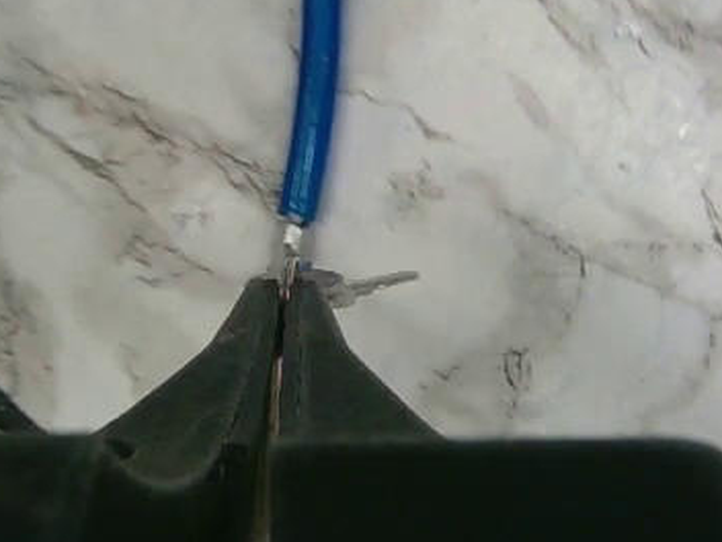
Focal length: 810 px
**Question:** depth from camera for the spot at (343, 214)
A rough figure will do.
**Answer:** Its depth is about 24 cm.

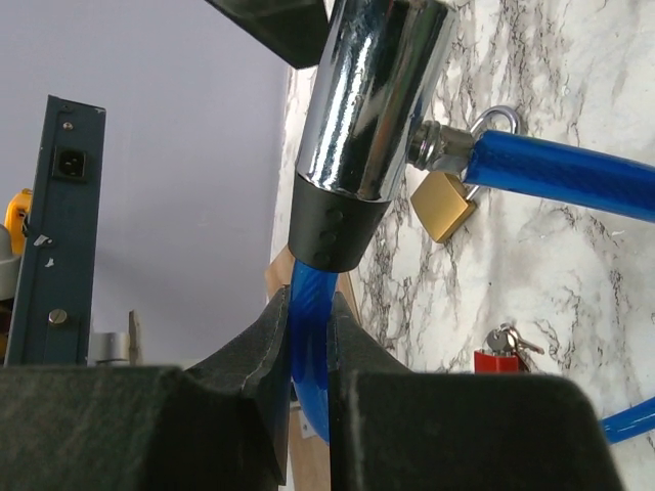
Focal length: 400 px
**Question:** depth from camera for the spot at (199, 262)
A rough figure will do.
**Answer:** Its depth is about 66 cm.

